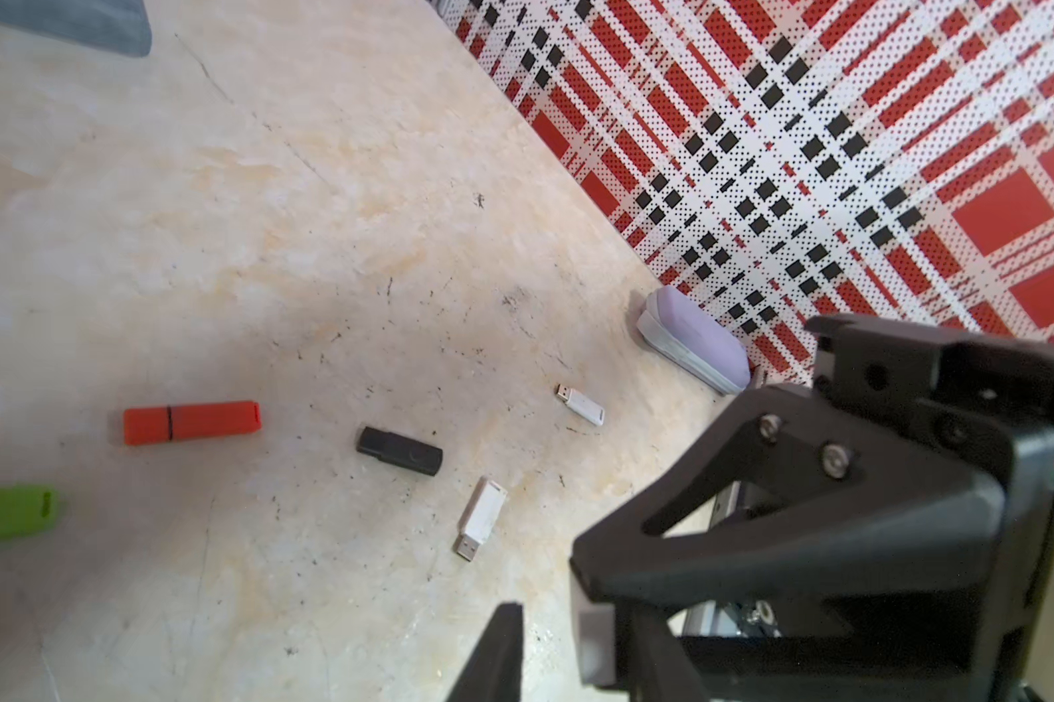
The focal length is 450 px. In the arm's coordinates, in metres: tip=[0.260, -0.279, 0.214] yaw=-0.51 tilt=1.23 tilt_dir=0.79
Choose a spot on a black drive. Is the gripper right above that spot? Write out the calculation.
Black drive: pixel (398, 451)
Where the gripper would land: (572, 623)
Offset right in the picture ≈ 0.000 m
Offset up in the picture ≈ 0.125 m
Picture right, in the arm's axes = (cos(yaw), sin(yaw)) = (cos(-0.51), sin(-0.51)) = (0.873, -0.488)
Picture up, in the arm's axes = (-sin(yaw), cos(yaw)) = (0.488, 0.873)
Move = offset right × picture right + offset up × picture up = 0.000 × (0.873, -0.488) + 0.125 × (0.488, 0.873) = (0.061, 0.109) m
Target = tip + move = (0.260, -0.279) + (0.061, 0.109) = (0.321, -0.170) m
Length of the move = √(0.061² + 0.109²) = 0.125 m
Lined up (within 0.02 m)? 0.125 ≥ 0.02, so no
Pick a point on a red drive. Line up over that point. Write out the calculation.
Red drive: pixel (193, 420)
Where the gripper would land: (572, 623)
Offset right in the picture ≈ -0.105 m
Offset up in the picture ≈ 0.108 m
Picture right, in the arm's axes = (cos(yaw), sin(yaw)) = (cos(-0.51), sin(-0.51)) = (0.873, -0.488)
Picture up, in the arm's axes = (-sin(yaw), cos(yaw)) = (0.488, 0.873)
Move = offset right × picture right + offset up × picture up = -0.105 × (0.873, -0.488) + 0.108 × (0.488, 0.873) = (-0.039, 0.146) m
Target = tip + move = (0.260, -0.279) + (-0.039, 0.146) = (0.221, -0.133) m
Length of the move = √((-0.039)² + 0.146²) = 0.151 m
Already lined up (within 0.02 m)? 0.151 ≥ 0.02, so no
